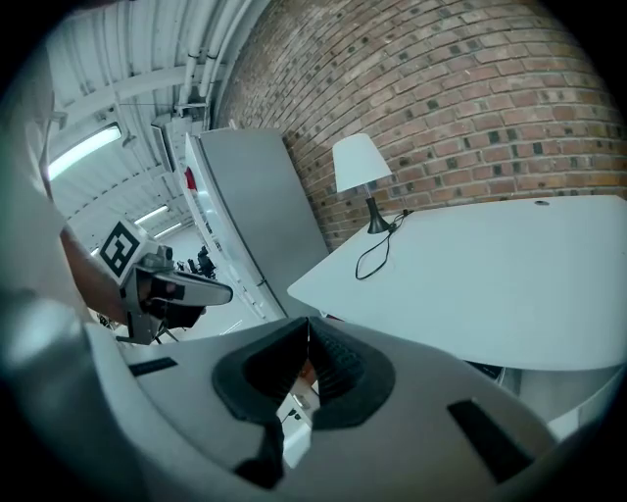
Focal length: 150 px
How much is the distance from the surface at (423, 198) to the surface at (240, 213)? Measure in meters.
0.844 m.
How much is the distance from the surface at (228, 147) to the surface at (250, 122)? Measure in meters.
0.726 m.
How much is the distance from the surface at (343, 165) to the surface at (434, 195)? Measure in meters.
0.410 m.
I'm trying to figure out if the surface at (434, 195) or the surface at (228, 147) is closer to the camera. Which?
The surface at (434, 195).
